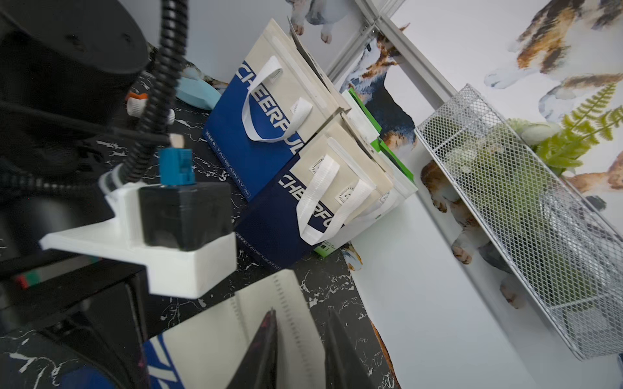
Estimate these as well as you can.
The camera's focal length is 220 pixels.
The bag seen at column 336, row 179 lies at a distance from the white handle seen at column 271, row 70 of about 22 cm.
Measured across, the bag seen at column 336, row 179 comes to 12 cm.
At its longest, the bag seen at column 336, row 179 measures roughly 26 cm.
